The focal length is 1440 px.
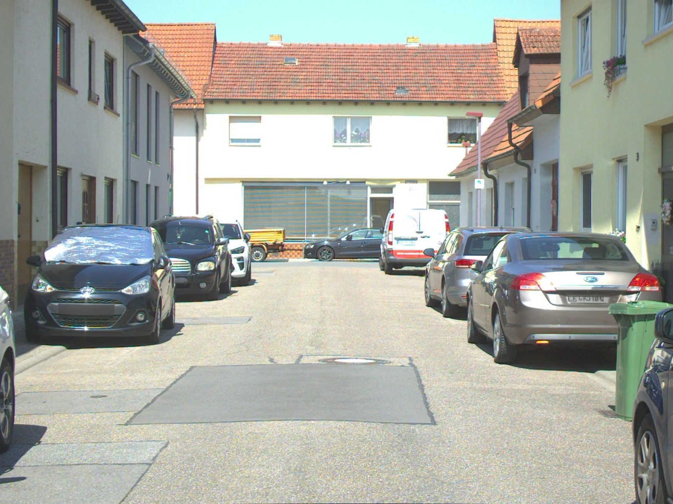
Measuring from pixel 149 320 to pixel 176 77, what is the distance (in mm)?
27951

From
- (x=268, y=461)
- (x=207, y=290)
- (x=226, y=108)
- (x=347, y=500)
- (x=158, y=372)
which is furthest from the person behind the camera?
(x=226, y=108)

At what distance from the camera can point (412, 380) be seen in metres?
13.7

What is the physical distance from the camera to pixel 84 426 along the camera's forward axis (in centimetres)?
1086

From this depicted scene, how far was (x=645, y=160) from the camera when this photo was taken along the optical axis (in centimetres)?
2215

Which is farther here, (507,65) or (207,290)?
(507,65)

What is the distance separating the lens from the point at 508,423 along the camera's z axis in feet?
35.7

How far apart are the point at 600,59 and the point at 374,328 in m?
9.78

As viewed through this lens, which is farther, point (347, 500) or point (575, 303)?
point (575, 303)

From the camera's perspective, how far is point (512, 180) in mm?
39354

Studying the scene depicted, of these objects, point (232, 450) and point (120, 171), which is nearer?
point (232, 450)

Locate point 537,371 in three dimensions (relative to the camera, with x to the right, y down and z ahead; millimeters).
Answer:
(2073, 1226, 14827)

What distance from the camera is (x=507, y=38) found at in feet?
210

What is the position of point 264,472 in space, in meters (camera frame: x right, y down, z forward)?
(-0.44, 1.33, 8.74)

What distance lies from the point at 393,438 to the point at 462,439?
0.49 meters

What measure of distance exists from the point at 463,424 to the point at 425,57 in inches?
2063

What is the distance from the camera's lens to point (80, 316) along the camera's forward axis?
685 inches

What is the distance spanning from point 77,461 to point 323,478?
176cm

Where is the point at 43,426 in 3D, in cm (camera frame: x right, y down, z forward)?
(-220, 131, 1085)

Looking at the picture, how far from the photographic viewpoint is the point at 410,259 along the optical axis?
40.8 metres

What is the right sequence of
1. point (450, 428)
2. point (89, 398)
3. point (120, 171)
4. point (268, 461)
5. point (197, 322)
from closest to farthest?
point (268, 461)
point (450, 428)
point (89, 398)
point (197, 322)
point (120, 171)

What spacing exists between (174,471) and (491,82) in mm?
52549

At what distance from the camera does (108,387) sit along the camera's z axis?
43.8 ft
